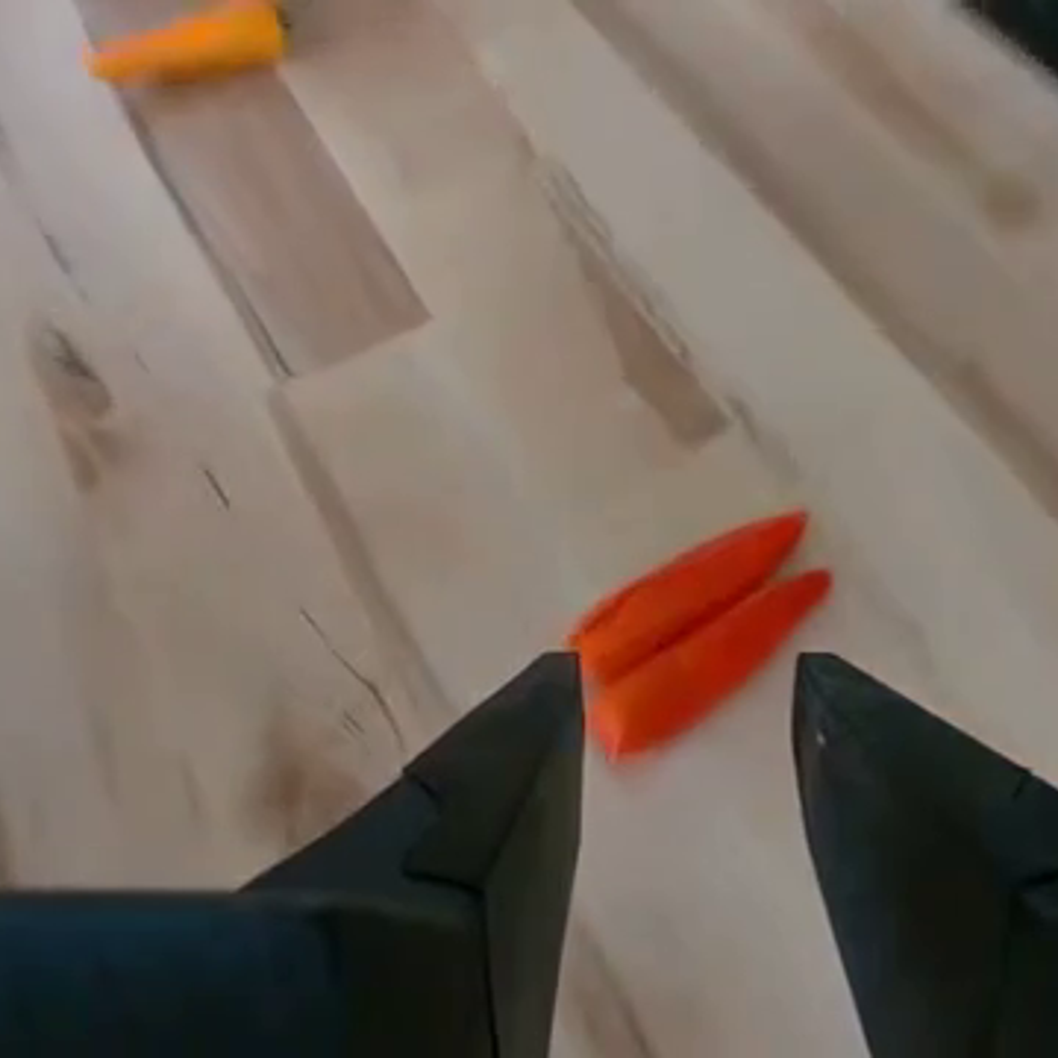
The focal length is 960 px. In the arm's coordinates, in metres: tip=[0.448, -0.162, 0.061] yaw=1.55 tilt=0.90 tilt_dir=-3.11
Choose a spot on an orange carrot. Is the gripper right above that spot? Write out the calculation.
Orange carrot: pixel (198, 54)
Where the gripper would land: (696, 844)
Gap right in the image ≈ -0.133 m
Gap up in the image ≈ 0.217 m
Image right, in the arm's axes = (cos(yaw), sin(yaw)) = (cos(1.55), sin(1.55)) = (0.021, 1.000)
Image up, in the arm's axes = (-sin(yaw), cos(yaw)) = (-1.000, 0.021)
Move = gap right · image right + gap up · image up = -0.133 · (0.021, 1.000) + 0.217 · (-1.000, 0.021) = (-0.220, -0.128) m
New position = tip + move = (0.448, -0.162) + (-0.220, -0.128) = (0.228, -0.290) m
Length of the move = √((-0.220)² + (-0.128)²) = 0.255 m
Lined up (within 0.02 m)? 0.255 ≥ 0.02, so no
